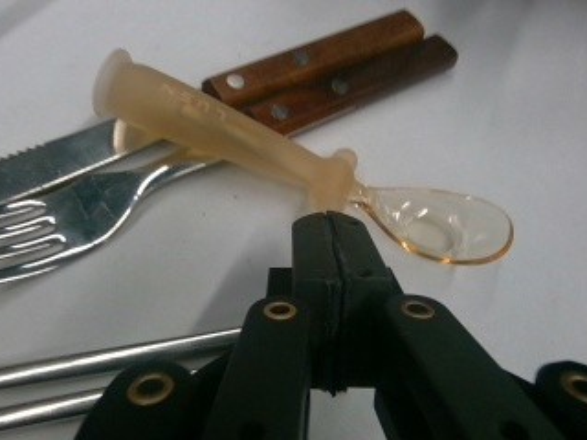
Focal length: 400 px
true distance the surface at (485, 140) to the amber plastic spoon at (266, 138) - 3.6 in
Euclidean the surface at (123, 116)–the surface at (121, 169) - 0.6 in
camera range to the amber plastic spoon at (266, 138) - 4.7 in
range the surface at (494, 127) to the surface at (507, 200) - 1.4 in
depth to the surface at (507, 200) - 5.7 in
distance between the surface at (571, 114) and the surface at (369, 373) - 6.4 in
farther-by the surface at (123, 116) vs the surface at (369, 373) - 1.6 in
